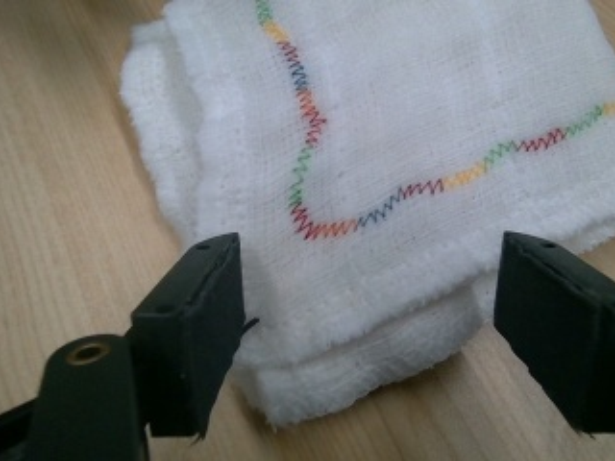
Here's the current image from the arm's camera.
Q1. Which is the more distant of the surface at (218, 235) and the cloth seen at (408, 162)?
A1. the cloth seen at (408, 162)

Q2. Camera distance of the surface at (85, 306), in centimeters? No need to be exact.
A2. 12 centimeters

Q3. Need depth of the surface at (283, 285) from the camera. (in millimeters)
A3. 100 millimeters

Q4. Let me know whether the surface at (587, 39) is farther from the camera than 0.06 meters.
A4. yes

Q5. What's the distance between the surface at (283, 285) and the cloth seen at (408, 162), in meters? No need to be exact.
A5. 0.05 meters

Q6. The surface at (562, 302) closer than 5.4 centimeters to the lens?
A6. no

